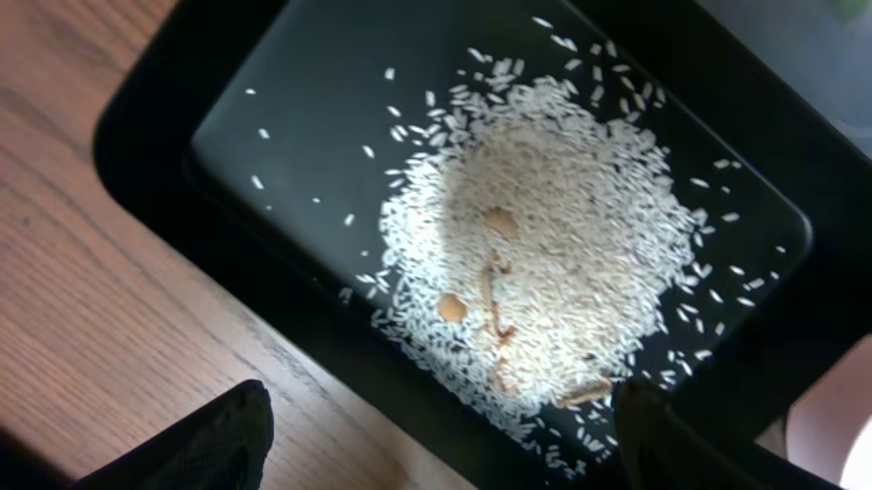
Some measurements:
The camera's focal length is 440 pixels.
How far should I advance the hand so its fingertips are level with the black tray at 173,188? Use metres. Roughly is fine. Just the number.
0.12

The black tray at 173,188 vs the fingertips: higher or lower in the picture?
higher

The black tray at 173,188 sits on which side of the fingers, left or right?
left

